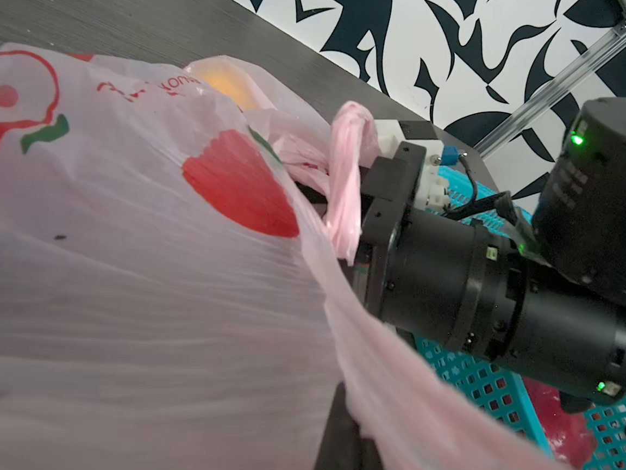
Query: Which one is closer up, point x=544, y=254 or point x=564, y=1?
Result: Point x=544, y=254.
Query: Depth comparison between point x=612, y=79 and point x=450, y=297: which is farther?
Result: Point x=612, y=79.
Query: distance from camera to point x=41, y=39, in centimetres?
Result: ~29.2 centimeters.
